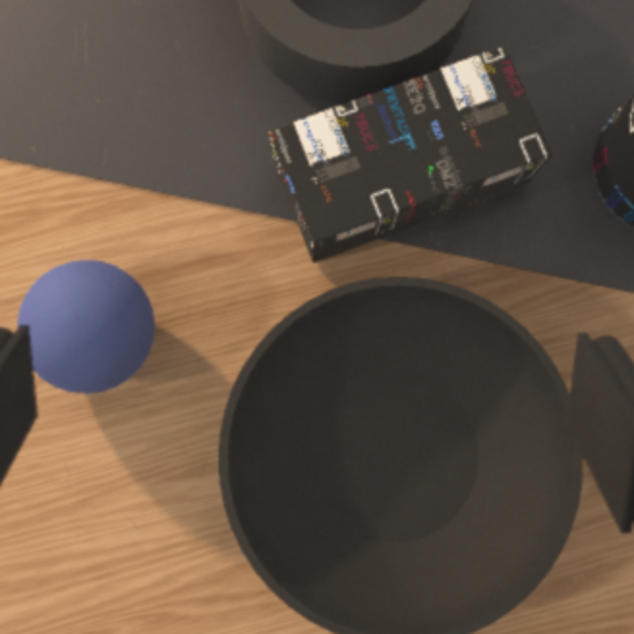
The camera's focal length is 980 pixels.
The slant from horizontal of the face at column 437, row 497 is 0°.
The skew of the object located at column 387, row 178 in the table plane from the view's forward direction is 69°.
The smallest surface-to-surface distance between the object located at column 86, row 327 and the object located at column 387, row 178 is 2.8 inches.
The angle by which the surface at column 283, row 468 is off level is 28°.
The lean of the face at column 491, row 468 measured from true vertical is 65°.
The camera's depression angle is 83°.
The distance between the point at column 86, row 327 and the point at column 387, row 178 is 5.4 inches.
